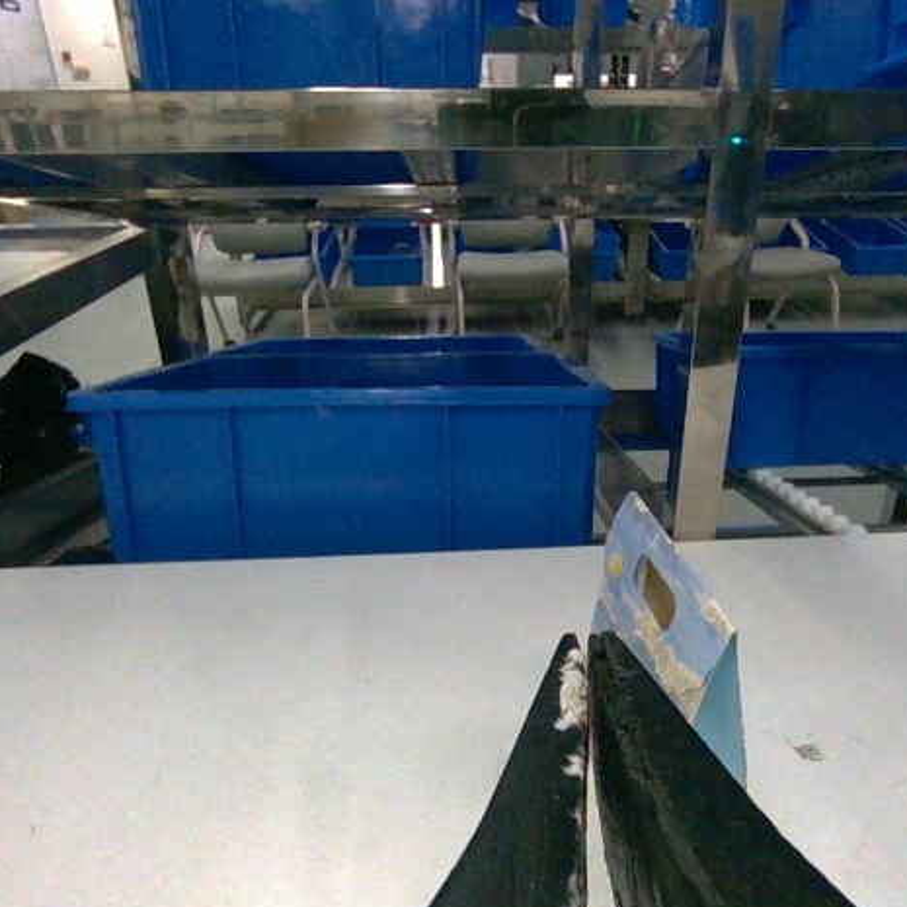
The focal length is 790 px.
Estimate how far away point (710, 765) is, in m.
0.076
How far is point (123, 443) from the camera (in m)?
0.683
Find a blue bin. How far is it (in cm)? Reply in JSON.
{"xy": [494, 467], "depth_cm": 71.3}
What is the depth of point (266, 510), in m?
0.706
